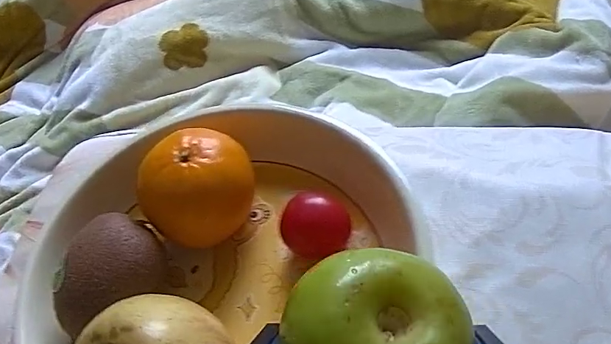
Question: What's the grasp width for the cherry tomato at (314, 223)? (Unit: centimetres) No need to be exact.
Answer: approximately 3 centimeters

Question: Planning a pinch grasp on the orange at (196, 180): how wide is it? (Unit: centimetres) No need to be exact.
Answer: approximately 5 centimeters

